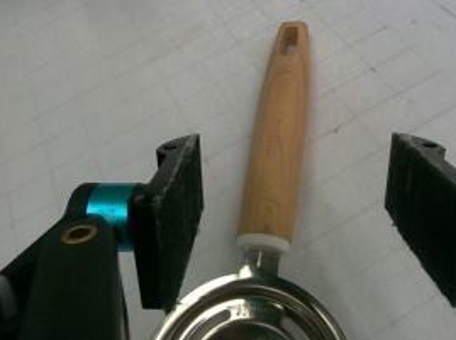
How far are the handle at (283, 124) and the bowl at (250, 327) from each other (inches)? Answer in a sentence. Measured in 3D, the distance from the handle at (283, 124) to the bowl at (250, 327) is 3.1 in.
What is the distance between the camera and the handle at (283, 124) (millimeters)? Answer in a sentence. The handle at (283, 124) sits 156 mm from the camera.
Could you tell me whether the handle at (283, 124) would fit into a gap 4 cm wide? Yes
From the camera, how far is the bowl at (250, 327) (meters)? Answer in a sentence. In camera coordinates, the bowl at (250, 327) has a depth of 0.113 m.
